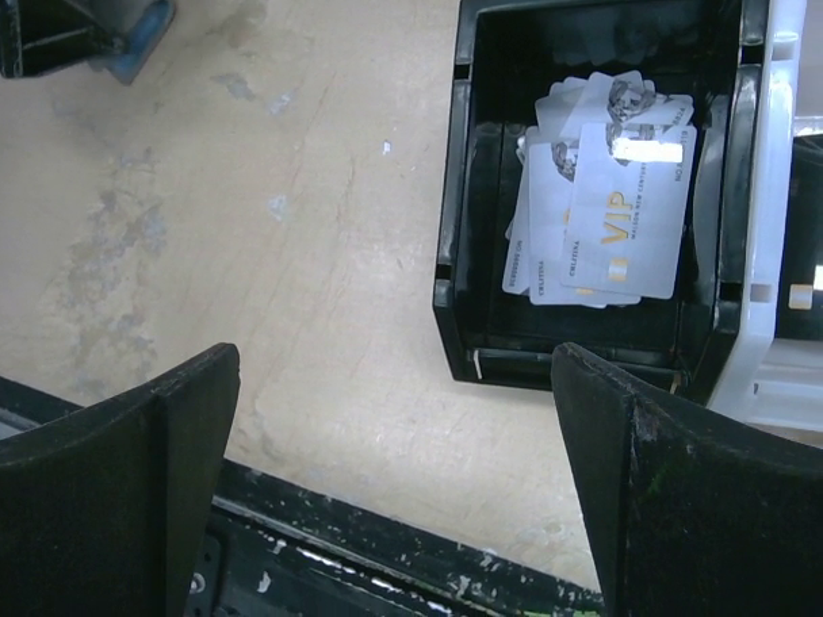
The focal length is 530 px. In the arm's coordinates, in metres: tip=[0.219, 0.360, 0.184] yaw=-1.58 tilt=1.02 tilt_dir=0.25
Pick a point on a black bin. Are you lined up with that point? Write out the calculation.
Black bin: pixel (689, 29)
Spot straight below the gripper: (491, 347)
Error right in the picture ≈ 0.092 m
Error up in the picture ≈ 0.137 m
Picture right, in the arm's axes = (cos(yaw), sin(yaw)) = (cos(-1.58), sin(-1.58)) = (-0.009, -1.000)
Picture up, in the arm's axes = (-sin(yaw), cos(yaw)) = (1.000, -0.009)
Move = error right * picture right + error up * picture up = 0.092 * (-0.009, -1.000) + 0.137 * (1.000, -0.009) = (0.136, -0.093) m
Goal = tip + move = (0.219, 0.360) + (0.136, -0.093) = (0.355, 0.267) m
Length of the move = sqrt(0.136^2 + (-0.093)^2) = 0.165 m
Lined up (within 0.02 m)? 0.165 >= 0.02, so no
